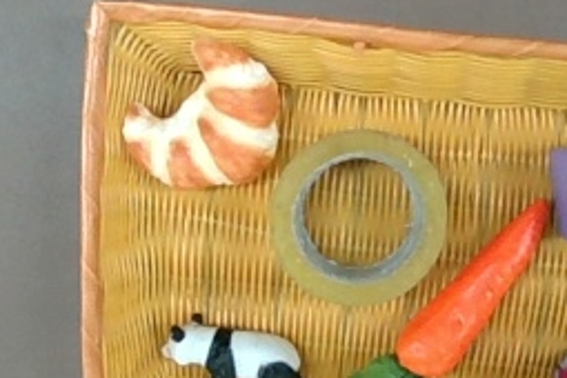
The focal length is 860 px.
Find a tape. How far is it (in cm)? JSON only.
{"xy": [350, 285], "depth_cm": 54.9}
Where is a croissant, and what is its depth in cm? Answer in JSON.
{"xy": [216, 141], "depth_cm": 53.0}
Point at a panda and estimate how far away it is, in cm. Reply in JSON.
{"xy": [256, 359], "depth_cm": 56.6}
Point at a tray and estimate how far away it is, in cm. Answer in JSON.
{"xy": [483, 107], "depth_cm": 57.8}
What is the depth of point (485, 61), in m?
0.526
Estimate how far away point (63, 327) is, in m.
0.599
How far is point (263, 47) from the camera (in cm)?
53.4
